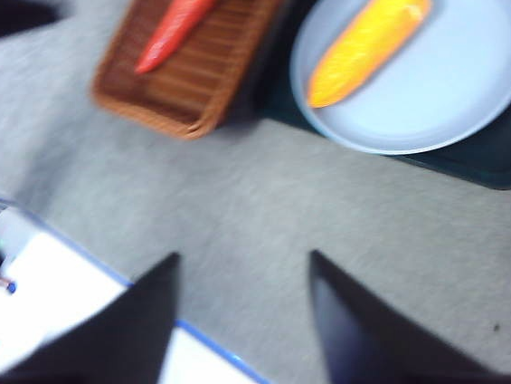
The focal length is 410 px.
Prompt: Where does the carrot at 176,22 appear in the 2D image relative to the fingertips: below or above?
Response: The carrot at 176,22 appears above the fingertips in the 2D image.

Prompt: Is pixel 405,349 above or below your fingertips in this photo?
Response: Pixel 405,349 appears below the fingertips in the photo.

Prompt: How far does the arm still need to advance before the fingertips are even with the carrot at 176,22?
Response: Looking down the gripper's axis, the fingertips are behind the carrot at 176,22 by 40.2 centimetres.

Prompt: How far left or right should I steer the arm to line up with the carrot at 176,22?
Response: The lateral shift required before the jaws line up with the carrot at 176,22 is 7.7 centimetres to the left.

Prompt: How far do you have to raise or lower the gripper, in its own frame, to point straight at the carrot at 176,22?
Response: The vertical component of the carrot at 176,22's offset from the gripper axis, in the wrist image, is 5.5 centimetres up.

